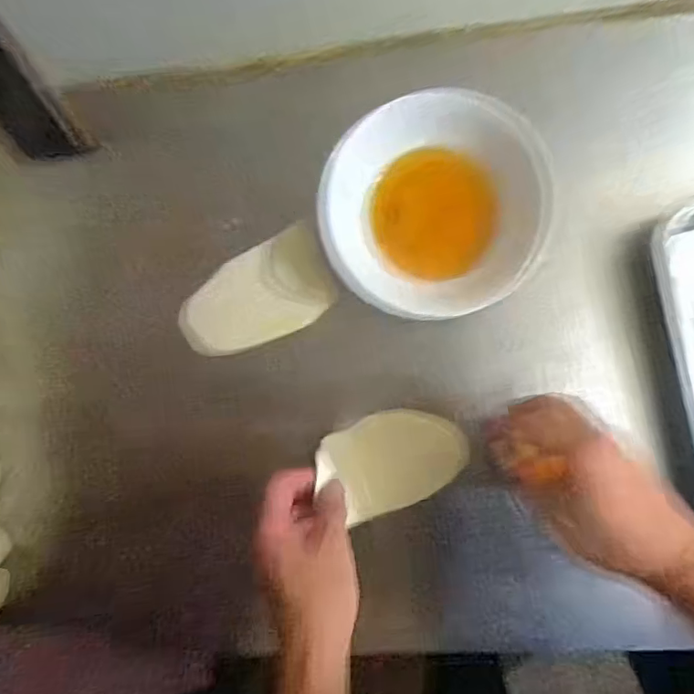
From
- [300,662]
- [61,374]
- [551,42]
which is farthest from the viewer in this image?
[61,374]

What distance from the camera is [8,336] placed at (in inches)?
23.84

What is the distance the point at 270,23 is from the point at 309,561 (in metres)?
0.929

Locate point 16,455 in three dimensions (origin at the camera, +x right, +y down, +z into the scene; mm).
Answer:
(-371, 121, 616)

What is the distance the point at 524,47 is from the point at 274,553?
49.3 cm

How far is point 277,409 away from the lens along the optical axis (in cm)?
86.7

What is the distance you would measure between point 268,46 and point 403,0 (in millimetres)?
282

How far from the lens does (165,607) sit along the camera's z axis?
74.1cm

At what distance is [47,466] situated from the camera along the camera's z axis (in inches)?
25.69

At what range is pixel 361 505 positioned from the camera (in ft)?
1.679

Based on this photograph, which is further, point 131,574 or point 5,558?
point 131,574

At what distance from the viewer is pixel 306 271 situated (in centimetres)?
55.4

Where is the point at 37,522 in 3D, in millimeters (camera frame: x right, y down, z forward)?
(-357, 203, 634)

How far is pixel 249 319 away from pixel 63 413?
29.7 cm

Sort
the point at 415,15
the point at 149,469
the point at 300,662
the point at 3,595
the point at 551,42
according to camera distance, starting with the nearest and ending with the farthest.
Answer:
the point at 300,662 < the point at 551,42 < the point at 3,595 < the point at 149,469 < the point at 415,15

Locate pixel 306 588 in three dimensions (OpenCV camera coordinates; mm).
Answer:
(-27, 163, 371)

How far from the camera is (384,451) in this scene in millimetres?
527

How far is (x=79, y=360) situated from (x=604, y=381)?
0.603m

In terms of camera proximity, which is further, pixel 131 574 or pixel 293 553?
pixel 131 574

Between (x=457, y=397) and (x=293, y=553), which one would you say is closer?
(x=293, y=553)

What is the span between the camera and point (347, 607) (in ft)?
1.253

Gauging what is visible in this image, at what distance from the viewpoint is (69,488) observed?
676mm

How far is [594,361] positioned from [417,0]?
0.859 meters
